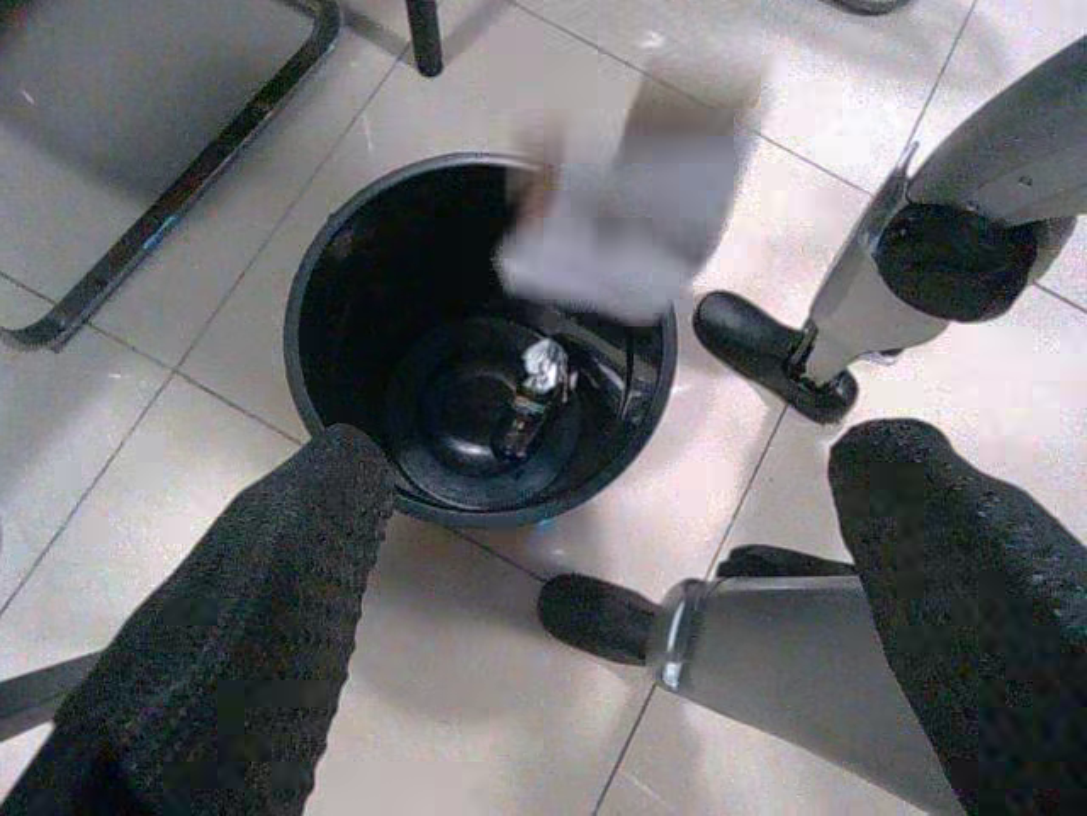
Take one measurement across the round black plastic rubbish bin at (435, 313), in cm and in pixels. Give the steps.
Physical size ≈ 25.9 cm
Edges: (339, 212), (601, 487)
Size in pixels = √((601 − 339)² + (487 − 212)²) = 380 px
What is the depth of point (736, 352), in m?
0.721
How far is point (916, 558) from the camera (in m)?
0.080
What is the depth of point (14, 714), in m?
0.398
